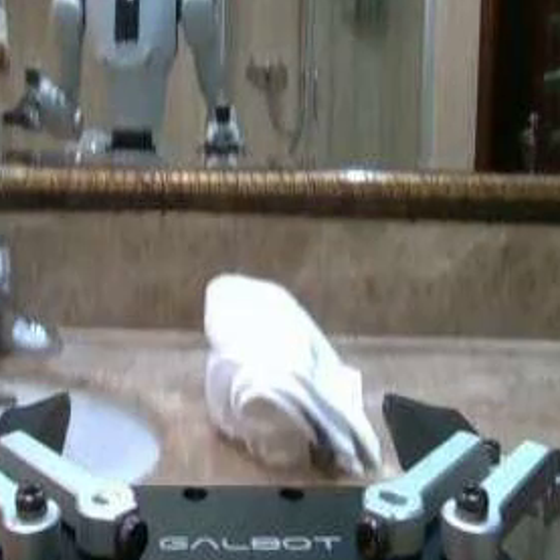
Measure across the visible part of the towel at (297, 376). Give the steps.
Actual size ≈ 15.9 cm
Edge pixels: (205, 376), (360, 376)
Size in pixels = 360 - 205 = 155 px
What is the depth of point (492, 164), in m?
1.981
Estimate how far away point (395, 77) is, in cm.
298.7
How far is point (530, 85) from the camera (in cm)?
188.2
